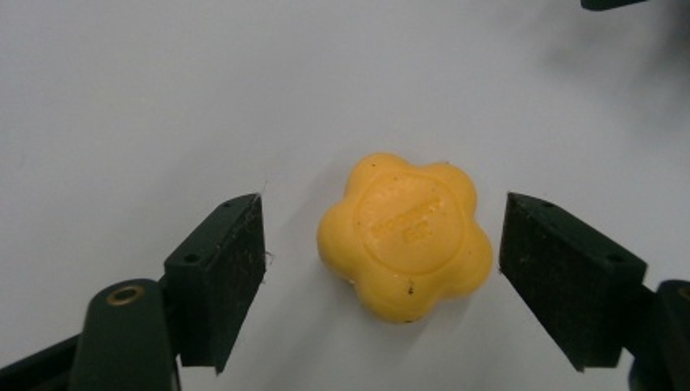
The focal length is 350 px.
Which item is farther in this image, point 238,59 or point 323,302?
point 238,59

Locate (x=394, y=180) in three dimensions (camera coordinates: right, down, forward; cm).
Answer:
(1.9, -0.5, 12.9)

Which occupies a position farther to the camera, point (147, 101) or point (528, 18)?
point (528, 18)

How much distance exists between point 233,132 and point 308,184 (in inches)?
1.91

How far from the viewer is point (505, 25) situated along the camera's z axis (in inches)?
8.16

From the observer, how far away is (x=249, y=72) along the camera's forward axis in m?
0.193

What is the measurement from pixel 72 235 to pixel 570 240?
0.620 ft

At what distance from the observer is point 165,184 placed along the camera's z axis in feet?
0.546

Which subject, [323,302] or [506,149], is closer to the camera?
[323,302]

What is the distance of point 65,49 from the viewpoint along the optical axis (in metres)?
0.199

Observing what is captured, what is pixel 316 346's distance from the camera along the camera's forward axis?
13.9 cm

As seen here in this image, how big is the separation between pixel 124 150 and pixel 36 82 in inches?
2.83

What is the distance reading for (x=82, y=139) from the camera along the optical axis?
0.578 feet

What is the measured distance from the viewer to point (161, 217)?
0.160 meters

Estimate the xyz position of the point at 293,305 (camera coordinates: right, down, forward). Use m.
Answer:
(-0.020, 0.046, 0.145)

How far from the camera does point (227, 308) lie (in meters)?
0.074

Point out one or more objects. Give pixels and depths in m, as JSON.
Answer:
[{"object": "yellow-orange flower-shaped soap", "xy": [406, 238], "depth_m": 0.120}]

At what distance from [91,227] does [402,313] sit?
142 mm
